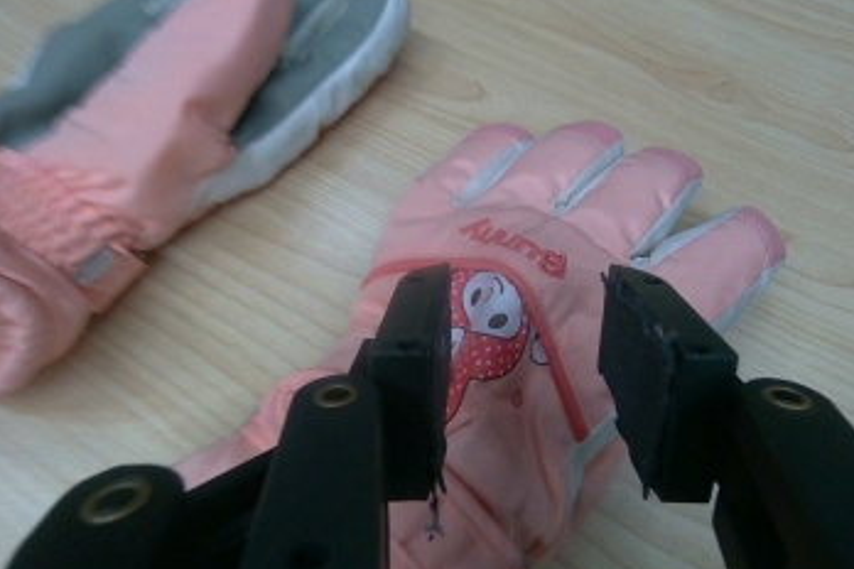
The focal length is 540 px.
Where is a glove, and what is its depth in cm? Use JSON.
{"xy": [153, 123], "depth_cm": 15.5}
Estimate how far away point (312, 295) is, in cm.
18.3
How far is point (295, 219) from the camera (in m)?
0.195
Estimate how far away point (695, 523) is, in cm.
15.9
